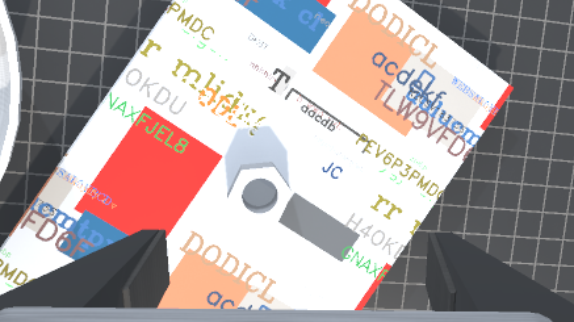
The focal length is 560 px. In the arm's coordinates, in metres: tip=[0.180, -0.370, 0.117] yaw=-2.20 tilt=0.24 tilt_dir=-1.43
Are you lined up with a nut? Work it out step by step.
Nut: at (263, 210)
Spot straight below the gripper: (272, 180)
Error right in the image ~ -0.004 m
Error up in the image ~ -0.015 m
Image right, in the arm's axes = (cos(yaw), sin(yaw)) = (cos(-2.20), sin(-2.20)) = (-0.589, -0.808)
Image up, in the arm's axes = (-sin(yaw), cos(yaw)) = (0.808, -0.589)
Move = error right * image right + error up * image up = -0.004 * (-0.589, -0.808) + (-0.015) * (0.808, -0.589) = (-0.010, 0.012) m
Goal = tip + move = (0.180, -0.370) + (-0.010, 0.012) = (0.170, -0.358) m
Distance to move = sqrt((-0.010)**2 + 0.012**2) = 0.016 m
Lined up (within 0.02 m)? 0.016 < 0.02, so yes
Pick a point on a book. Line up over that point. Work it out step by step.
Book: at (264, 93)
Spot straight below the gripper: (272, 180)
Error right in the image ~ -0.002 m
Error up in the image ~ 0.039 m
Image right, in the arm's axes = (cos(yaw), sin(yaw)) = (cos(-2.20), sin(-2.20)) = (-0.589, -0.808)
Image up, in the arm's axes = (-sin(yaw), cos(yaw)) = (0.808, -0.589)
Move = error right * image right + error up * image up = -0.002 * (-0.589, -0.808) + 0.039 * (0.808, -0.589) = (0.033, -0.021) m
Goal = tip + move = (0.180, -0.370) + (0.033, -0.021) = (0.213, -0.391) m
Distance to move = sqrt(0.033**2 + (-0.021)**2) = 0.039 m
Lined up before the move (within 0.02 m)? 0.039 >= 0.02, so no
